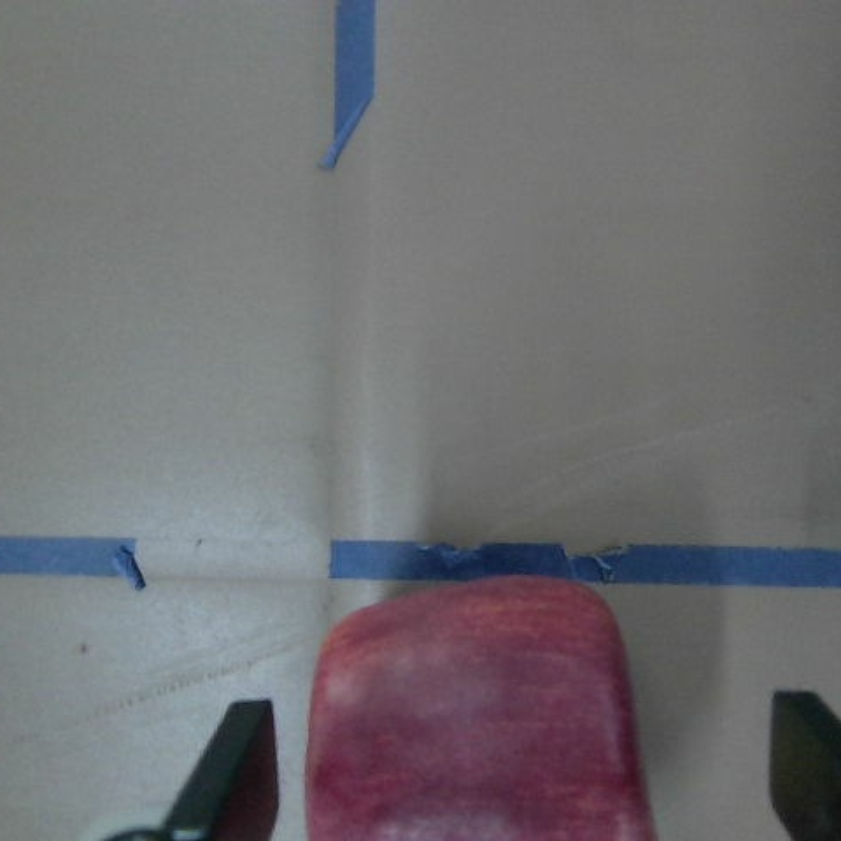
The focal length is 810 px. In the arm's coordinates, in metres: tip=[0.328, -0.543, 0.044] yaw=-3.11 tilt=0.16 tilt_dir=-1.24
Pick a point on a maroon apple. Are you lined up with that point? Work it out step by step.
Maroon apple: at (472, 708)
Spot straight below the gripper: (517, 713)
Error right in the picture ~ -0.009 m
Error up in the picture ~ 0.004 m
Picture right, in the arm's axes = (cos(yaw), sin(yaw)) = (cos(-3.11), sin(-3.11)) = (-1.000, -0.032)
Picture up, in the arm's axes = (-sin(yaw), cos(yaw)) = (0.032, -1.000)
Move = error right * picture right + error up * picture up = -0.009 * (-1.000, -0.032) + 0.004 * (0.032, -1.000) = (0.009, -0.004) m
New position = tip + move = (0.328, -0.543) + (0.009, -0.004) = (0.337, -0.547) m
Length of the move = sqrt(0.009**2 + (-0.004)**2) = 0.010 m
Lined up (within 0.02 m)? 0.010 < 0.02, so yes
